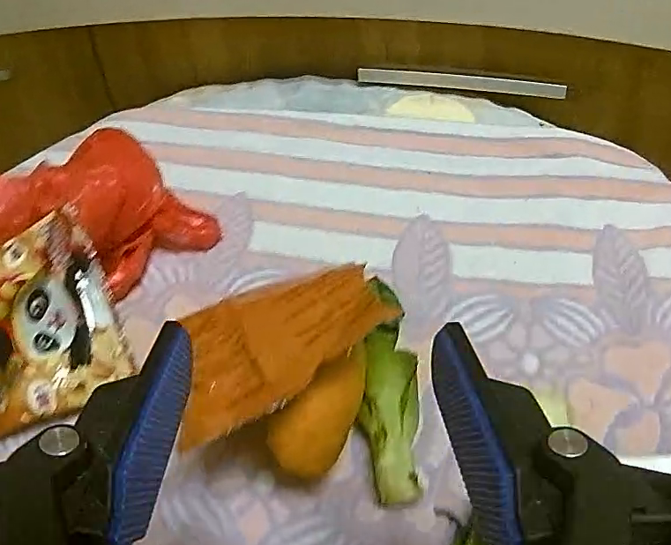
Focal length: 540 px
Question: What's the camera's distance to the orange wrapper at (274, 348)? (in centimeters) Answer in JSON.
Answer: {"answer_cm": 16.3}

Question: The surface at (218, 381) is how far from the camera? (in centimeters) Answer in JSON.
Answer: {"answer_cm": 16.2}

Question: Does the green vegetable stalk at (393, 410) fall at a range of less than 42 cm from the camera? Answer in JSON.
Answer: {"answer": true}

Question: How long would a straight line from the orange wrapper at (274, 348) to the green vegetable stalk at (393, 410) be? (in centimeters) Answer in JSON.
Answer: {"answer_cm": 5.7}

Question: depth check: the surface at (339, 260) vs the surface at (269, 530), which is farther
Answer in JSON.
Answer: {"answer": "surface at (339, 260)"}

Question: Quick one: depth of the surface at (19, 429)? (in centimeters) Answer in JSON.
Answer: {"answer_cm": 20.5}

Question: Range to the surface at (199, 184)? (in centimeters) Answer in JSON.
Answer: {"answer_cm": 29.8}

